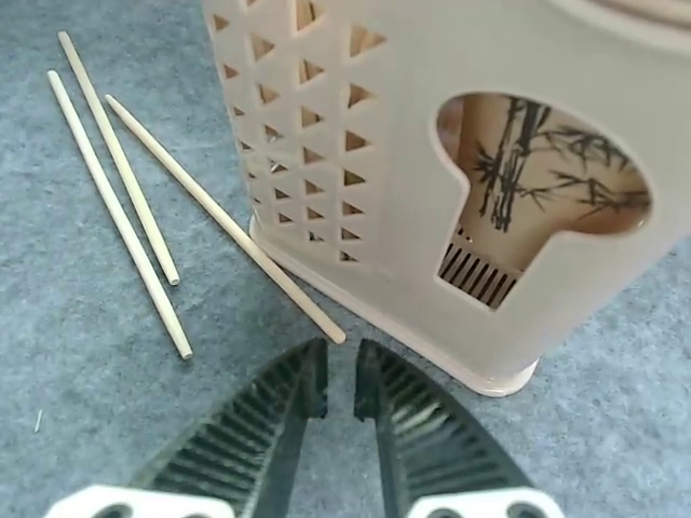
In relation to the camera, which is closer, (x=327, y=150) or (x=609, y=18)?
(x=609, y=18)

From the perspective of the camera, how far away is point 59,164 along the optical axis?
0.798 feet

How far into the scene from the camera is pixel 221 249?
0.224 meters

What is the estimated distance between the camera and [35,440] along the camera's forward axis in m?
0.176

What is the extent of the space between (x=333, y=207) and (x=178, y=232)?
3.85 inches

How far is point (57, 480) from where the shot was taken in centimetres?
17.0

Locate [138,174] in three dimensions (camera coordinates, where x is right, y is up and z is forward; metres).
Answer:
(-0.109, 0.043, 0.244)

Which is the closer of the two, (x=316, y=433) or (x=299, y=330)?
(x=316, y=433)

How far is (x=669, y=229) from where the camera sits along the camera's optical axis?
0.099 m

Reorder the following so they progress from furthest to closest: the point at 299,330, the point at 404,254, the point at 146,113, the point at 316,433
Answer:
the point at 146,113 > the point at 299,330 > the point at 316,433 > the point at 404,254

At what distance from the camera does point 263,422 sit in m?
0.099

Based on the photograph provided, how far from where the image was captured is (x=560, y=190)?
0.110 metres

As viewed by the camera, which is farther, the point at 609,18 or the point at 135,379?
the point at 135,379

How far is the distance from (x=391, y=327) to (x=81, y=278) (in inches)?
5.33

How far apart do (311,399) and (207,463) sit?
0.105ft

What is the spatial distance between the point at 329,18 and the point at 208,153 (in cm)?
16.5

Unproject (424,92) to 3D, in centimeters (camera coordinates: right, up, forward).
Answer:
(1.4, 3.6, 10.6)

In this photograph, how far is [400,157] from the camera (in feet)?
0.416

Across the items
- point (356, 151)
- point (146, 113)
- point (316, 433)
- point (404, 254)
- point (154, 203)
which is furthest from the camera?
point (146, 113)

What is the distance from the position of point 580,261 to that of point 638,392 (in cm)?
12.1

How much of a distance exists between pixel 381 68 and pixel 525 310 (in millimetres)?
81

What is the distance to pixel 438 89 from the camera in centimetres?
10.3

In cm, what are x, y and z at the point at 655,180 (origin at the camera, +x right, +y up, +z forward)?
(5.5, 1.5, 9.1)
